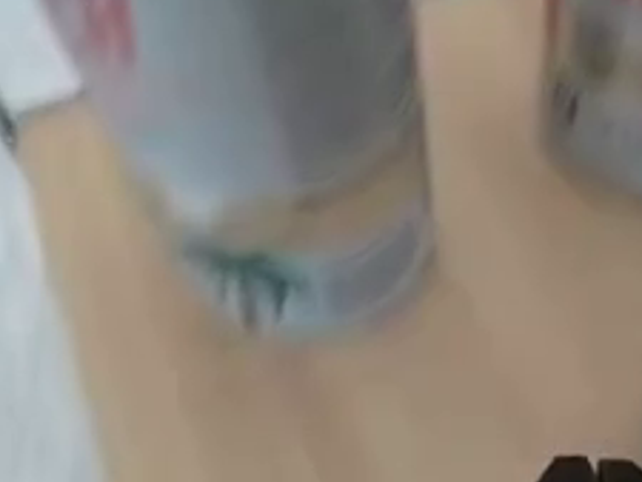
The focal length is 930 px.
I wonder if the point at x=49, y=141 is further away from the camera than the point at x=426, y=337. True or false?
true
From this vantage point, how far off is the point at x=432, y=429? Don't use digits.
one hundred seventy-eight millimetres
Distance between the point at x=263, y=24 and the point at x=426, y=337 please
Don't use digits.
eighty-two millimetres
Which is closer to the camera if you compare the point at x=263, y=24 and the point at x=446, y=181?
the point at x=263, y=24
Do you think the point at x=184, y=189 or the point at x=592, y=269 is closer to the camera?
the point at x=184, y=189
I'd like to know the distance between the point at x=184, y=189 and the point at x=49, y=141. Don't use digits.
ninety-one millimetres
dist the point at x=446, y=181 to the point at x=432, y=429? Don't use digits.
sixty-four millimetres
